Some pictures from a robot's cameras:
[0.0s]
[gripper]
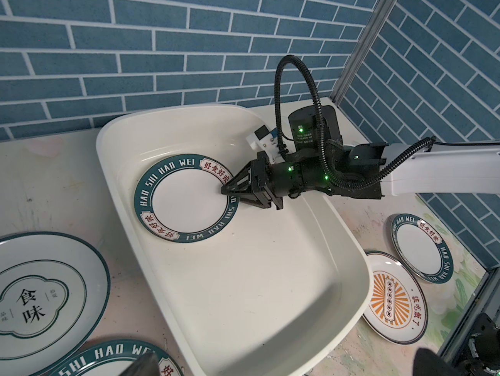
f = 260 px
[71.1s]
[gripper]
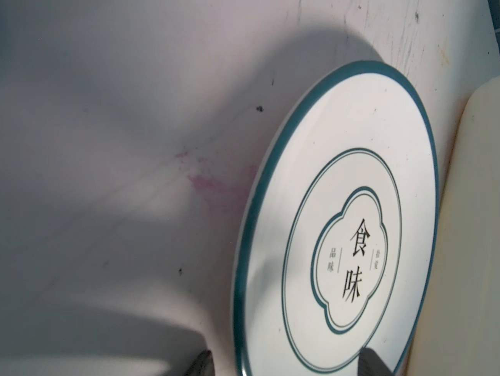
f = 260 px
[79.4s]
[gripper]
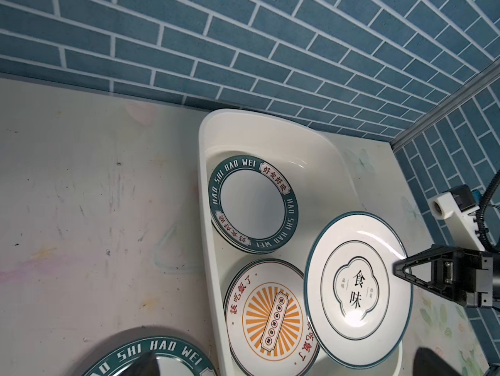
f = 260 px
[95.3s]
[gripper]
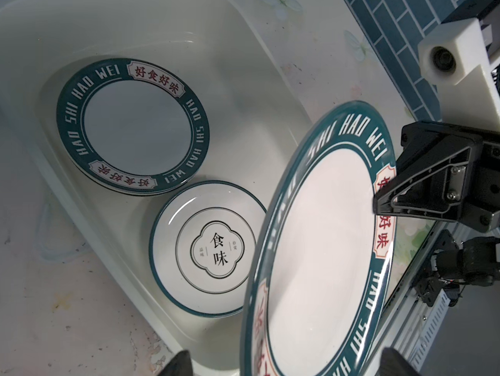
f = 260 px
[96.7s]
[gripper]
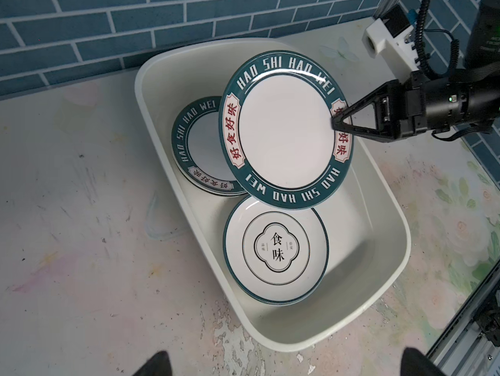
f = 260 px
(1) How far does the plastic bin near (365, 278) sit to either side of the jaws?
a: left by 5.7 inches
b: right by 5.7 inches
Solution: b
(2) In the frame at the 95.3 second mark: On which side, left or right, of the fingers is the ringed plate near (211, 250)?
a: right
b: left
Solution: b
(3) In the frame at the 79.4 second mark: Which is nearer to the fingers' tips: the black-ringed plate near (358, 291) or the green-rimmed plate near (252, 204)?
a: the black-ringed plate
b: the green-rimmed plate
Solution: a
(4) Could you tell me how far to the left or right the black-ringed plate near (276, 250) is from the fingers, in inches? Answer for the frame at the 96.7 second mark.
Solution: Left by 0.4 inches.
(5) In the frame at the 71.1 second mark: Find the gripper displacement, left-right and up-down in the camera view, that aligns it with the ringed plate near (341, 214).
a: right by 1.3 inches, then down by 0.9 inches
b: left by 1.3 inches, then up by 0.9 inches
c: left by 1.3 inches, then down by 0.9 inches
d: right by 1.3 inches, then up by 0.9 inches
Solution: d
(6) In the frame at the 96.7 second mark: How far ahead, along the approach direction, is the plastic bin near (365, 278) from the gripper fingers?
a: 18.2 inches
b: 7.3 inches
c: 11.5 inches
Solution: c
